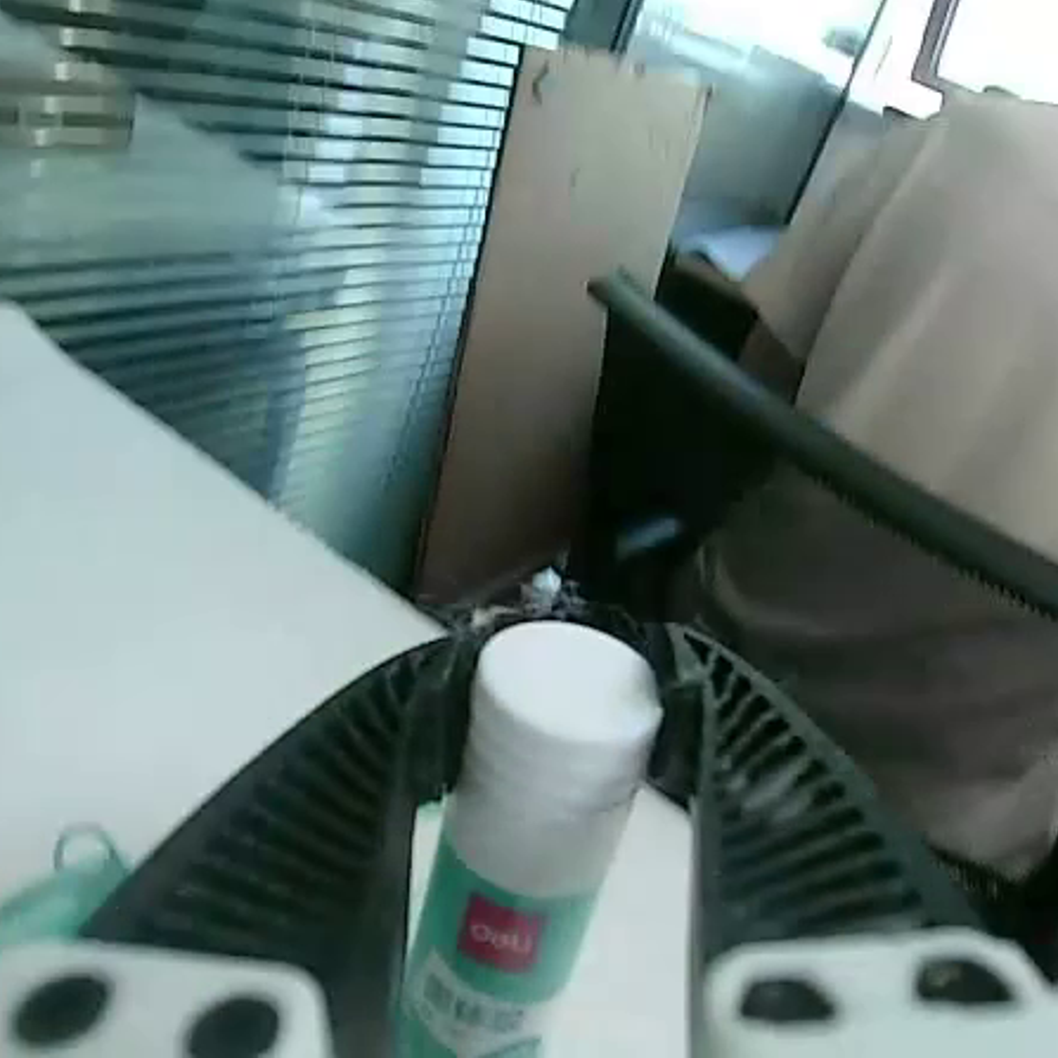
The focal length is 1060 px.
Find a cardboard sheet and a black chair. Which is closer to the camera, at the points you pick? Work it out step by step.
Cardboard sheet: at (559, 325), depth ≈ 139.8 cm
Black chair: at (879, 517), depth ≈ 58.4 cm
Compare the depths: 58.4 < 139.8
Answer: black chair
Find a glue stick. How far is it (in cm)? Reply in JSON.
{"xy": [536, 848], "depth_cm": 12.7}
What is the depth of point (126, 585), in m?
0.572
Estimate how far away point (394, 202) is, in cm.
113.2
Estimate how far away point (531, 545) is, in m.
1.553
